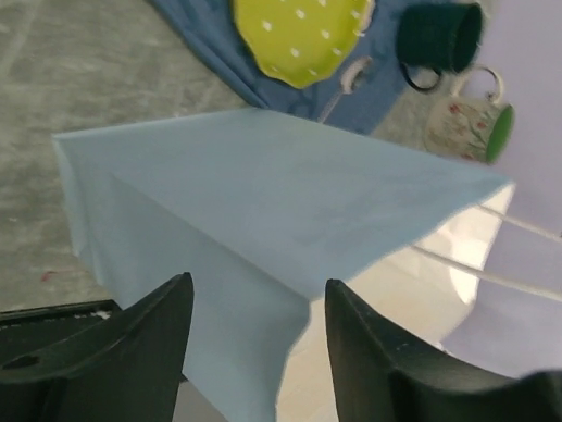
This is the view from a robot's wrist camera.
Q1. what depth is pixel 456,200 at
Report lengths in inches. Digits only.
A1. 9.9

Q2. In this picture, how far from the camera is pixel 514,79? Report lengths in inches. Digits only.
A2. 31.3

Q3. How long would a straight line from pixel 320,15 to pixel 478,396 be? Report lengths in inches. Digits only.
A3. 19.3

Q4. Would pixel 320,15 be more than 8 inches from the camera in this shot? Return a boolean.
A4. True

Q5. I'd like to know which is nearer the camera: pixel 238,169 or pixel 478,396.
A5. pixel 478,396

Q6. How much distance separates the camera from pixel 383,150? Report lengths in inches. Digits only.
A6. 12.7

